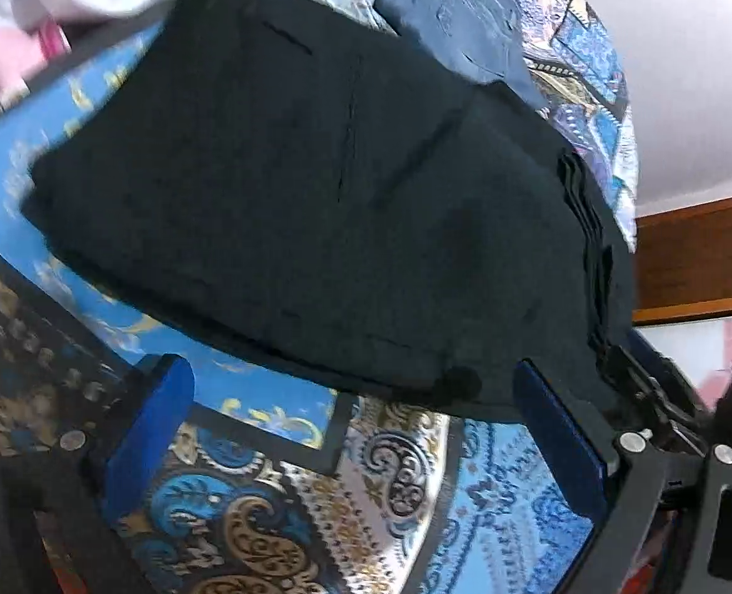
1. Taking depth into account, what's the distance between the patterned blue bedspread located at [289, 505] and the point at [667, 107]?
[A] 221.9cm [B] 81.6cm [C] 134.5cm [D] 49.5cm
[A]
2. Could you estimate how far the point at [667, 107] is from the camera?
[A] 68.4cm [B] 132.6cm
[B]
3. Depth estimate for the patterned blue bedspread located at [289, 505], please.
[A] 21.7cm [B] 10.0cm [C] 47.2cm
[B]
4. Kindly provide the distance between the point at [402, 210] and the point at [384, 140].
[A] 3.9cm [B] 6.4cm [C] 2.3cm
[A]
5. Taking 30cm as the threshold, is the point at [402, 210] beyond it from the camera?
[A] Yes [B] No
[B]
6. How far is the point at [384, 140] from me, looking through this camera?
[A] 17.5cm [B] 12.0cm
[A]
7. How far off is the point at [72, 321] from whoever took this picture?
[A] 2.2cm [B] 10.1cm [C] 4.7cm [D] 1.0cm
[B]
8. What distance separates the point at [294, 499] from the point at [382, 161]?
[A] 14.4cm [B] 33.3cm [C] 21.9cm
[A]
